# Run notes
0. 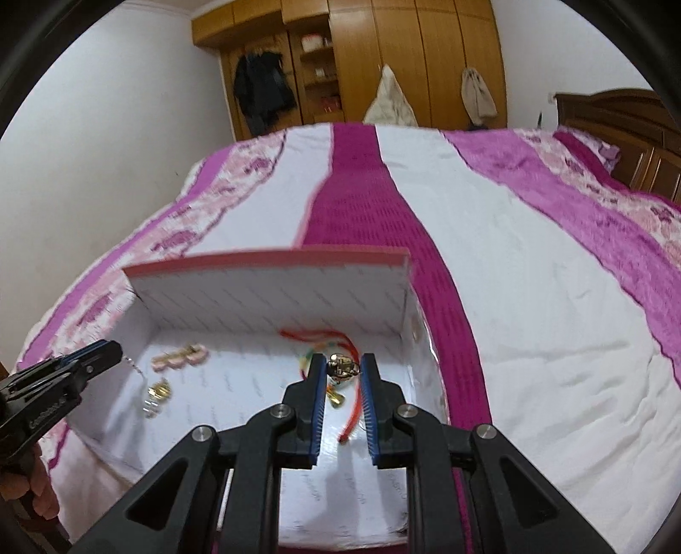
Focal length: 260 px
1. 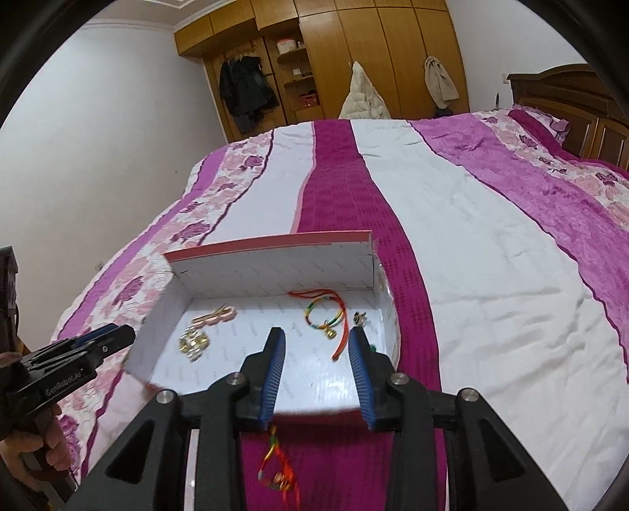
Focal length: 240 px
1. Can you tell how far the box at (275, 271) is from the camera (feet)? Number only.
0.9
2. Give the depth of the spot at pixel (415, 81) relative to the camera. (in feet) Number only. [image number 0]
5.4
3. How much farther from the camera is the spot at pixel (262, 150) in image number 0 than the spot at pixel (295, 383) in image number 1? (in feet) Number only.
2.3
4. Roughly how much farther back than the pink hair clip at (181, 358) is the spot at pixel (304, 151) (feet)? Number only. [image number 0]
2.2
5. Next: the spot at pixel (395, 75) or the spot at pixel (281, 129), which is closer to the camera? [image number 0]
spot at pixel (395, 75)
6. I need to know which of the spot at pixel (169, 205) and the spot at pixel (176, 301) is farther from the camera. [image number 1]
spot at pixel (169, 205)
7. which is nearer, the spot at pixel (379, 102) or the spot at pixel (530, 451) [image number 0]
spot at pixel (530, 451)
